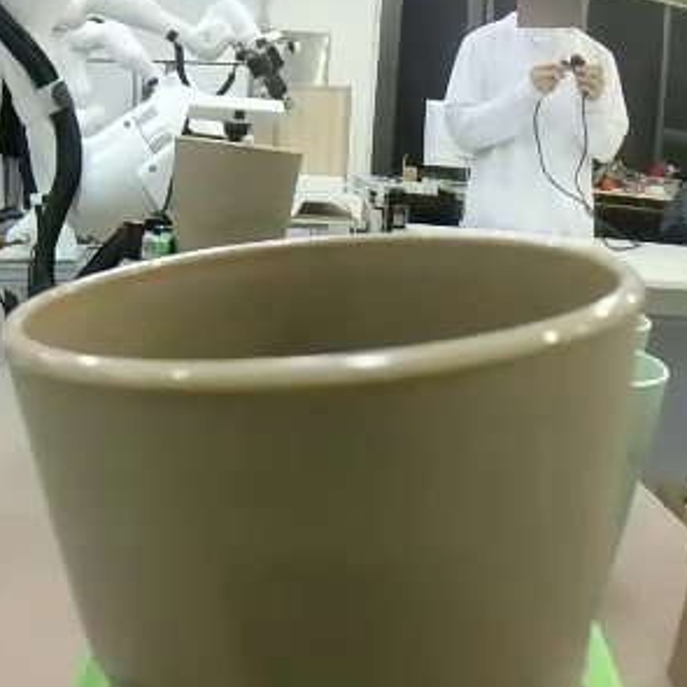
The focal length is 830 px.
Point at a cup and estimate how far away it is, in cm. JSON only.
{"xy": [327, 546], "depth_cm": 7.0}
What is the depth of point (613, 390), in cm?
7.6
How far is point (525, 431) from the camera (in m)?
0.069
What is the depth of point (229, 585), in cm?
7.3
